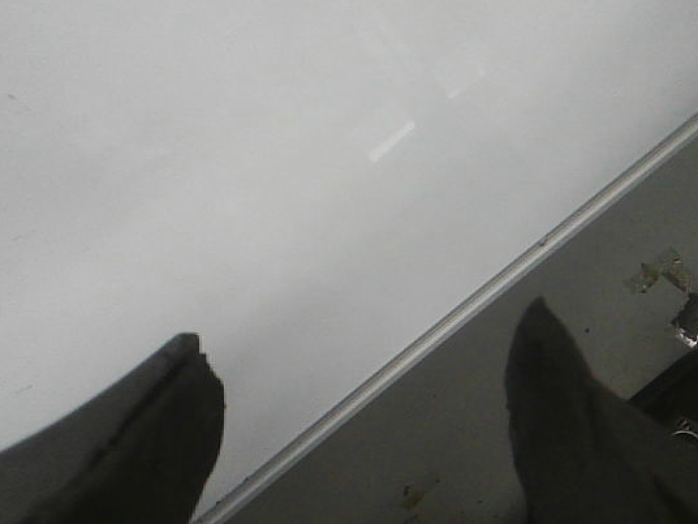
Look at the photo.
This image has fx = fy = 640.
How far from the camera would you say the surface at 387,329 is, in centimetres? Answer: The camera is 40.1 centimetres from the surface at 387,329.
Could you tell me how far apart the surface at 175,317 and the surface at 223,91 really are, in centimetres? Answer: Best guess: 11.8 centimetres.
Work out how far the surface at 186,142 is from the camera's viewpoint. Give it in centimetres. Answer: The camera is 28.3 centimetres from the surface at 186,142.
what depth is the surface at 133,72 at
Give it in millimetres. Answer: Its depth is about 258 millimetres.
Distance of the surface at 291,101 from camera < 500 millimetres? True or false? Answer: True.
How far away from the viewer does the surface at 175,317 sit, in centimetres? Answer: I'd say 32.7 centimetres.
